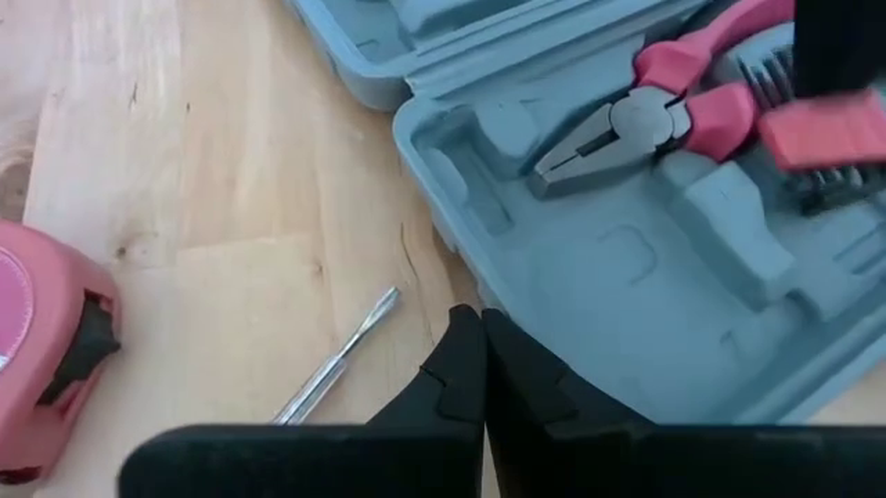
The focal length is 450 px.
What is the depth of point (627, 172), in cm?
14.0
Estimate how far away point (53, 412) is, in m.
0.105
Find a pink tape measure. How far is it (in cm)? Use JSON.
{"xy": [60, 303], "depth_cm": 10.5}
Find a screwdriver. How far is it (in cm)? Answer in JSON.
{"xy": [302, 403], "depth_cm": 11.8}
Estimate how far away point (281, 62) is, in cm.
16.6
